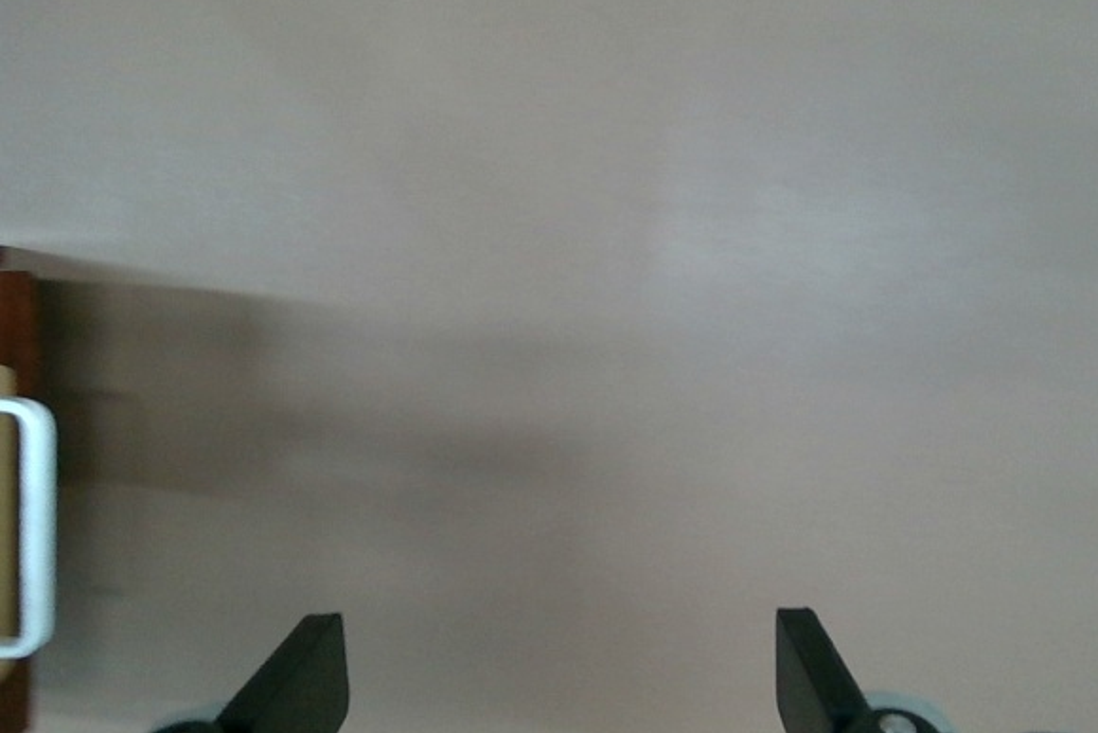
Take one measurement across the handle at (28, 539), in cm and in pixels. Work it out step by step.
Real span ≈ 16.8 cm
Endpoints: (28, 400), (28, 654)
Span in the image = 654 - 400 = 254 px
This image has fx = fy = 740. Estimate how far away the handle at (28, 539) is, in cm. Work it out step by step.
Distance = focal length · real span / span in the image = 740 · 16.8 / 254 = 48.9 cm
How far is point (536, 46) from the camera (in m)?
0.549
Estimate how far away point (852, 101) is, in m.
0.537
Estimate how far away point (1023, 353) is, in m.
0.547
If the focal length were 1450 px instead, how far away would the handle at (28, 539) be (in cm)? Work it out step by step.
Distance = focal length · real span / span in the image = 1450 · 16.8 / 254 = 95.9 cm
